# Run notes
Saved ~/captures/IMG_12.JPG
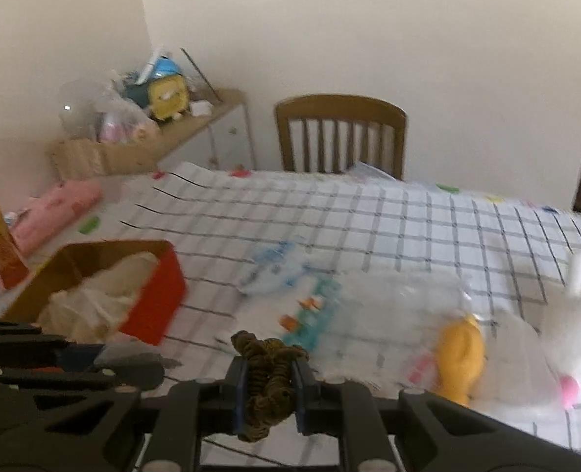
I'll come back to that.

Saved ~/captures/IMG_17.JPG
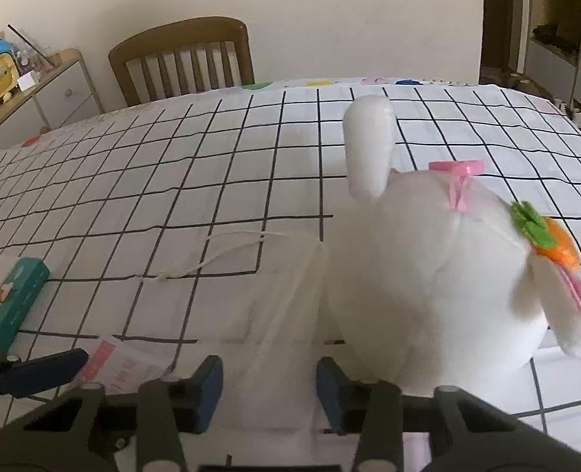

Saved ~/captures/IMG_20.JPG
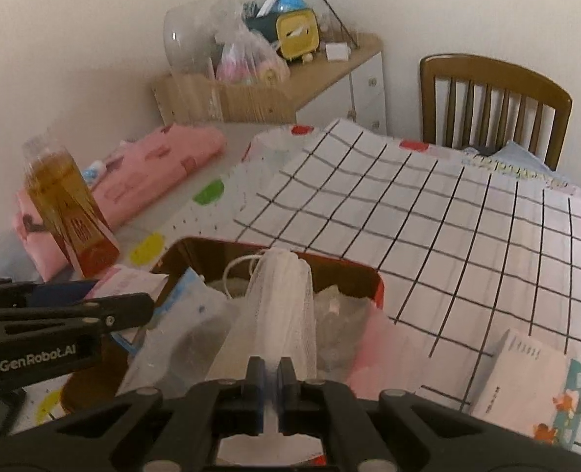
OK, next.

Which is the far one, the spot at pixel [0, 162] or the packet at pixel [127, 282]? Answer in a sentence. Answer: My answer is the spot at pixel [0, 162].
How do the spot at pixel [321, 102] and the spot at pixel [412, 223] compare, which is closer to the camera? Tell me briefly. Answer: The spot at pixel [412, 223], it seems.
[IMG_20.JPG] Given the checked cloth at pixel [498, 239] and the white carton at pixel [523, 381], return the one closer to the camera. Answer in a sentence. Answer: The white carton is closer to the camera.
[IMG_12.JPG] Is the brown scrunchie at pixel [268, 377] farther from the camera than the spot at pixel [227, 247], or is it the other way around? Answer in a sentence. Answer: My answer is the spot at pixel [227, 247].
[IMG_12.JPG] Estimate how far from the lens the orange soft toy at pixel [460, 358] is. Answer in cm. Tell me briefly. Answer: 26.7 cm from the camera.
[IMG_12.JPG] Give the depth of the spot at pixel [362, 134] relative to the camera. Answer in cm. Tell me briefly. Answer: Estimated at 114.0 cm.
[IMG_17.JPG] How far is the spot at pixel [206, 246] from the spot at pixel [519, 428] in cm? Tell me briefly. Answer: Somewhere around 20.8 cm.
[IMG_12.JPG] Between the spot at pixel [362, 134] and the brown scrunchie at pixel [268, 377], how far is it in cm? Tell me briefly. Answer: Just about 111.2 cm.
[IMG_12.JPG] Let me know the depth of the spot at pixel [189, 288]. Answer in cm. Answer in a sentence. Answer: It's 42.0 cm away.
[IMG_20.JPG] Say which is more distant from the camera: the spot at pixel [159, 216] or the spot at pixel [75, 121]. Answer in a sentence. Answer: It would be the spot at pixel [75, 121].
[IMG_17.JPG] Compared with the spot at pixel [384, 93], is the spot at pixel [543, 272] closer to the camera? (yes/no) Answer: yes
